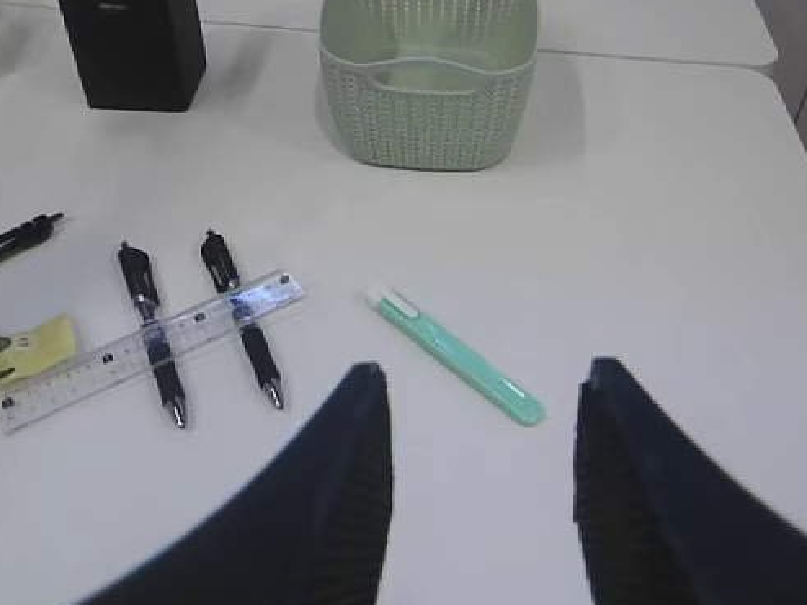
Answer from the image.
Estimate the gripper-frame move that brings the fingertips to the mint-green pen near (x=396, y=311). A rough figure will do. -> Move the gripper 0.04 m to the left, 0.17 m down and 0.30 m forward.
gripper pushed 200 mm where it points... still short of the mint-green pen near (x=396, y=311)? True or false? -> true
